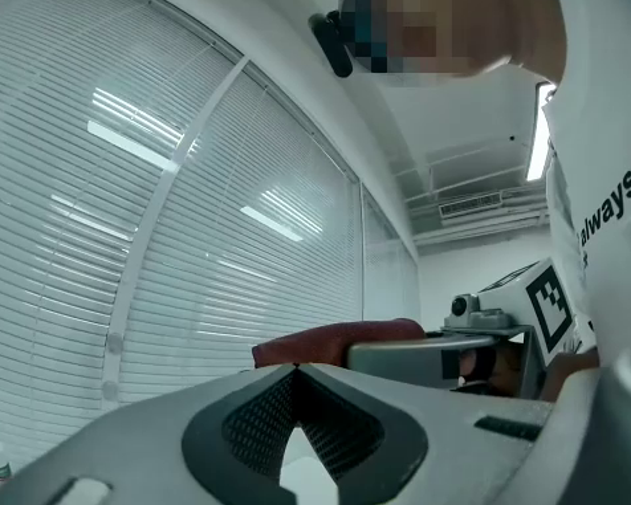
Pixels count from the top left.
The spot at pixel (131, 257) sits 0.32 m from the camera.
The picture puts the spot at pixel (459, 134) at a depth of 1.88 m.
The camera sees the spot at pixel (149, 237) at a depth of 0.36 m.
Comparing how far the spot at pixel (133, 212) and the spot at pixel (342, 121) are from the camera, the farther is the spot at pixel (342, 121).
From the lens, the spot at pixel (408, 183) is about 2.67 m away.
